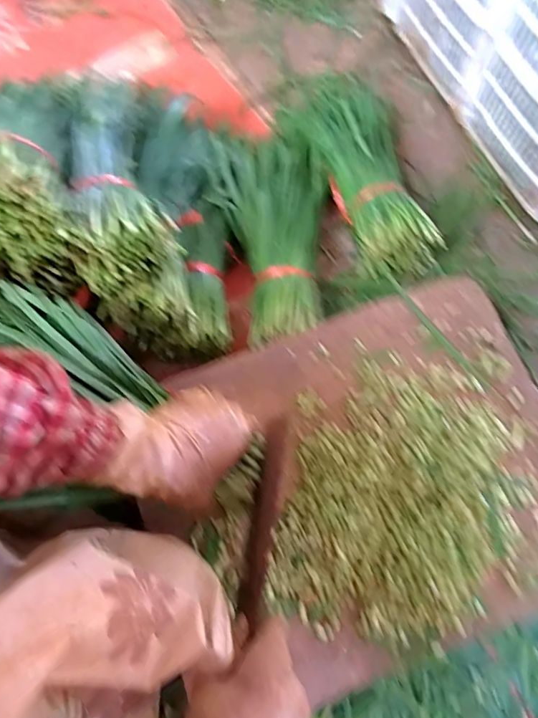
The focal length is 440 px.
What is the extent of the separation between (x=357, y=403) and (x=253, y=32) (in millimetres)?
766

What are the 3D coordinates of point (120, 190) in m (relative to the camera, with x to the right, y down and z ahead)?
(-0.155, -0.176, 0.460)

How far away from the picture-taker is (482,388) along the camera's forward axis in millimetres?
467

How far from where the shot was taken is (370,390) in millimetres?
467

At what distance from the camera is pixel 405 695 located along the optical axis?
1.720 ft

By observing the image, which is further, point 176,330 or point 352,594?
point 176,330

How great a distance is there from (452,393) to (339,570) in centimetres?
21.4

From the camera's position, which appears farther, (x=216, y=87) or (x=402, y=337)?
(x=216, y=87)

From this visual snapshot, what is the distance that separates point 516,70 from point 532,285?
0.964ft

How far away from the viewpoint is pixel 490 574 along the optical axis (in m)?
0.418

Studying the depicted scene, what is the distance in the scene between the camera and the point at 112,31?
0.834m

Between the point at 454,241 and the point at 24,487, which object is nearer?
the point at 24,487

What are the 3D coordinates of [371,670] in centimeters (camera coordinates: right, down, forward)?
(9.2, 28.1, 40.0)

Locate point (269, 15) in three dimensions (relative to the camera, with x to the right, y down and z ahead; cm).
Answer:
(0.0, -64.5, 82.7)

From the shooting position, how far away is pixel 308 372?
0.473m

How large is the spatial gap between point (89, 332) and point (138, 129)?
1.129 feet

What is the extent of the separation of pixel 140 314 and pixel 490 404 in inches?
15.84

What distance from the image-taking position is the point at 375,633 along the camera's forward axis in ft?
1.329

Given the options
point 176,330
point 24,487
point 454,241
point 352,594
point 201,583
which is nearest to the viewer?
point 24,487

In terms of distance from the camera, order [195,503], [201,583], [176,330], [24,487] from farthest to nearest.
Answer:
[176,330]
[195,503]
[201,583]
[24,487]

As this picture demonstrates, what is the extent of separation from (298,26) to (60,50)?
17.88 inches

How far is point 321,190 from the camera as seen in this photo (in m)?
0.655

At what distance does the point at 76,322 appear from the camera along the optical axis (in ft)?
1.295
